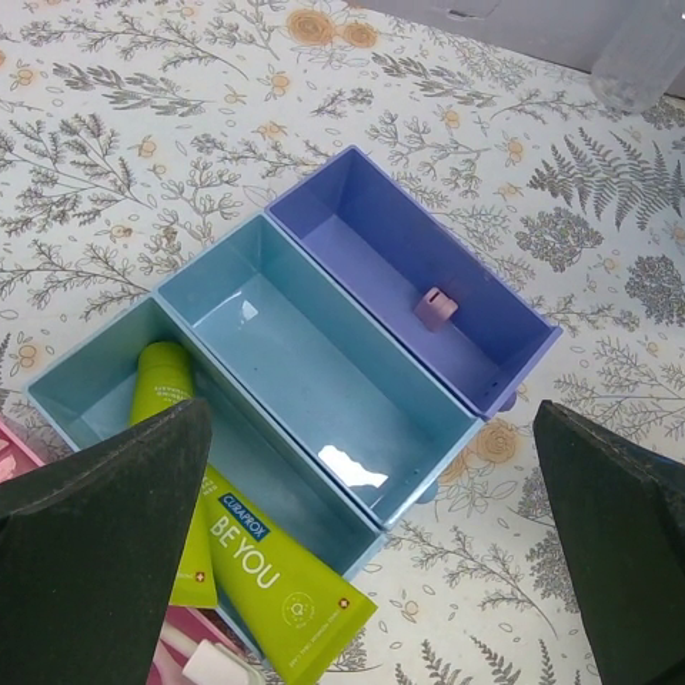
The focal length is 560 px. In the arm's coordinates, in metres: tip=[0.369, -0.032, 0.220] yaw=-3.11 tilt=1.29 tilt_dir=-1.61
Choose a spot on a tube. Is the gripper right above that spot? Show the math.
Tube: at (298, 607)
Where the gripper would land: (299, 505)
Error right in the image ≈ -0.005 m
Error up in the image ≈ -0.051 m
Image right, in the arm's axes = (cos(yaw), sin(yaw)) = (cos(-3.11), sin(-3.11)) = (-1.000, -0.032)
Image up, in the arm's axes = (-sin(yaw), cos(yaw)) = (0.032, -1.000)
Move = error right × image right + error up × image up = -0.005 × (-1.000, -0.032) + (-0.051) × (0.032, -1.000) = (0.003, 0.051) m
New position = tip + move = (0.369, -0.032) + (0.003, 0.051) = (0.372, 0.019) m
Distance to move = √(0.003² + 0.051²) = 0.051 m
Lined up (within 0.02 m)? 0.051 ≥ 0.02, so no
